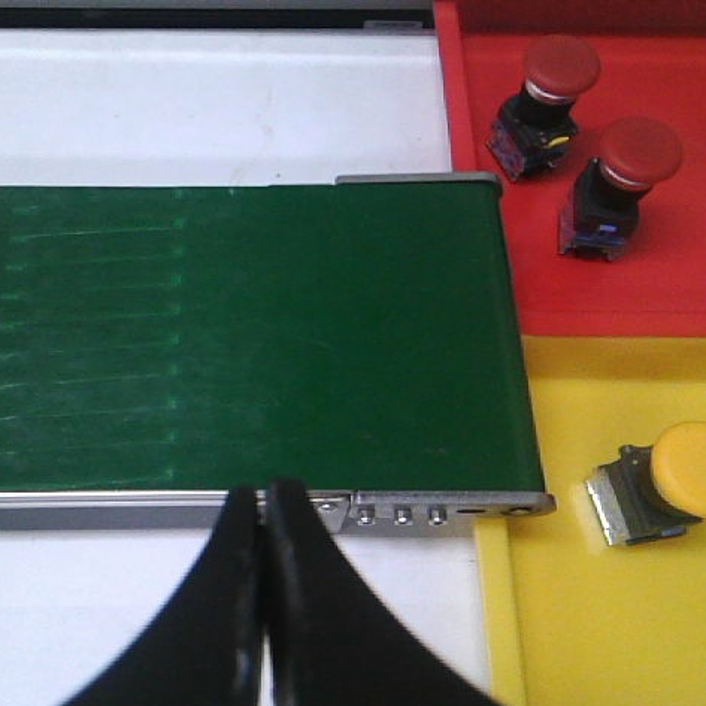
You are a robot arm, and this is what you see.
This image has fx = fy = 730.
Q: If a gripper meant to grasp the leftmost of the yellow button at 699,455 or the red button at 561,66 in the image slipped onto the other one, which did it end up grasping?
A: the yellow button
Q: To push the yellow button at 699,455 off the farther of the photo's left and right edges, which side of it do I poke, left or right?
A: right
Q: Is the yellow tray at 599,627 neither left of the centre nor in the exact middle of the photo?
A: yes
